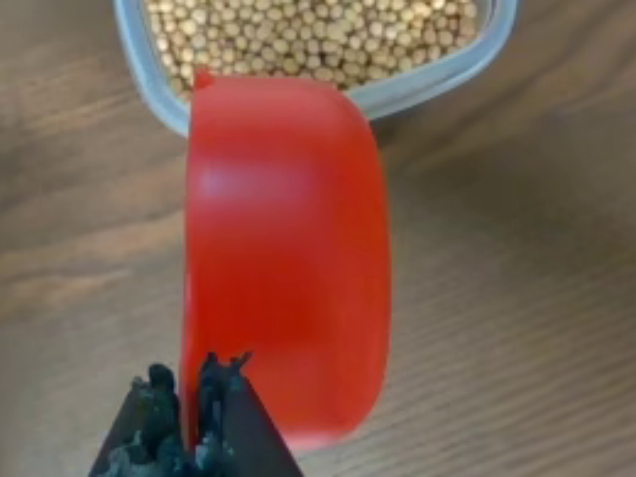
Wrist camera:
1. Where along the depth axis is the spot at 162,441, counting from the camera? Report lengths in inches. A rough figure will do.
3 inches
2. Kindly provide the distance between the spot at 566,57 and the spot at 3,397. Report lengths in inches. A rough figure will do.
12 inches
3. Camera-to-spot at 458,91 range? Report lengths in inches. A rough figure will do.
16 inches
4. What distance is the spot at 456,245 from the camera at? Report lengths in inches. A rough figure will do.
15 inches
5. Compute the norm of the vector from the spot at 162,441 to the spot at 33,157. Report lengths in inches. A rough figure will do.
13 inches
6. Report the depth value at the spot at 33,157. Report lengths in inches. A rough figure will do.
15 inches
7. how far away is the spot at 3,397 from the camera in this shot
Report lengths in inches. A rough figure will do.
14 inches
